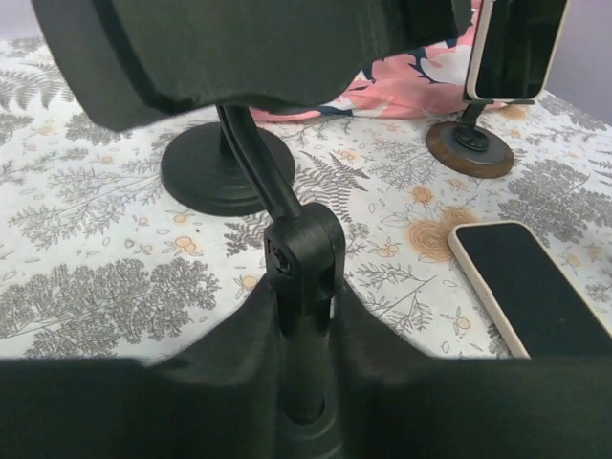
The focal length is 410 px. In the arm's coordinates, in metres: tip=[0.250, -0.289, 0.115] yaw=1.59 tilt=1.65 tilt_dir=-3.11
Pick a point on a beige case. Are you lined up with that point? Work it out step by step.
Beige case: pixel (477, 281)
Spot straight below the gripper: (308, 285)
Gap right in the image ≈ 0.138 m
Gap up in the image ≈ 0.094 m
Image right, in the arm's axes = (cos(yaw), sin(yaw)) = (cos(1.59), sin(1.59)) = (-0.019, 1.000)
Image up, in the arm's axes = (-sin(yaw), cos(yaw)) = (-1.000, -0.019)
Move = gap right × image right + gap up × image up = 0.138 × (-0.019, 1.000) + 0.094 × (-1.000, -0.019) = (-0.097, 0.136) m
New position = tip + move = (0.250, -0.289) + (-0.097, 0.136) = (0.153, -0.153) m
Length of the move = √((-0.097)² + 0.136²) = 0.167 m
Lined up (within 0.02 m)? 0.167 ≥ 0.02, so no
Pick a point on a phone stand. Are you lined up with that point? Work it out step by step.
Phone stand: pixel (466, 147)
Spot straight below the gripper: (308, 285)
Gap right in the image ≈ 0.174 m
Gap up in the image ≈ 0.268 m
Image right, in the arm's axes = (cos(yaw), sin(yaw)) = (cos(1.59), sin(1.59)) = (-0.019, 1.000)
Image up, in the arm's axes = (-sin(yaw), cos(yaw)) = (-1.000, -0.019)
Move = gap right × image right + gap up × image up = 0.174 × (-0.019, 1.000) + 0.268 × (-1.000, -0.019) = (-0.271, 0.169) m
New position = tip + move = (0.250, -0.289) + (-0.271, 0.169) = (-0.021, -0.120) m
Length of the move = √((-0.271)² + 0.169²) = 0.319 m
Lined up (within 0.02 m)? 0.319 ≥ 0.02, so no
